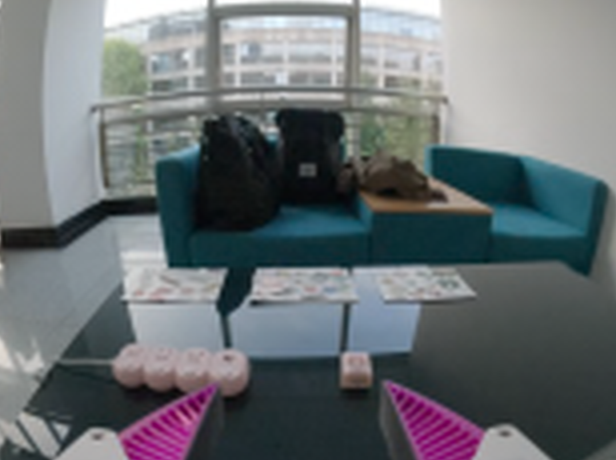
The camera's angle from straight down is 71 deg.
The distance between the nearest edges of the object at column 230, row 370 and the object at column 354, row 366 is 5 inches.
